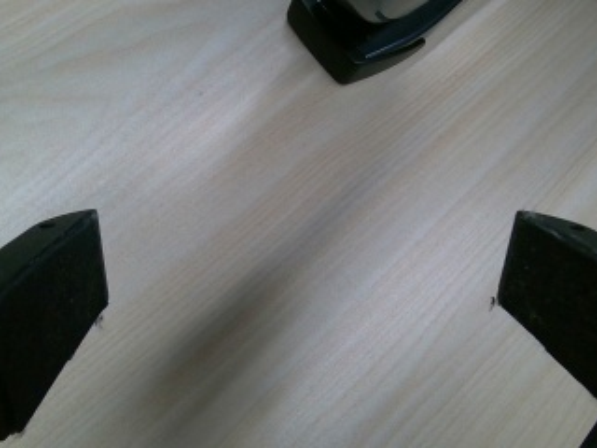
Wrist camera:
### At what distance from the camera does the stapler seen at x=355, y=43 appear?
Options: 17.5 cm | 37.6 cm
17.5 cm

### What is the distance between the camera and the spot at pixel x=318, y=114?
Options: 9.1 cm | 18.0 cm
18.0 cm

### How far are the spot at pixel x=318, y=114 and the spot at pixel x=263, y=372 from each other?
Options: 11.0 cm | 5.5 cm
11.0 cm

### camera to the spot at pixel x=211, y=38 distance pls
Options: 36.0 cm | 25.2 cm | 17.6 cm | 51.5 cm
17.6 cm

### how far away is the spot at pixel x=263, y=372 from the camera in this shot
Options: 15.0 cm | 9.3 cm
15.0 cm

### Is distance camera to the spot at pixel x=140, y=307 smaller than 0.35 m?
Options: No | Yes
Yes

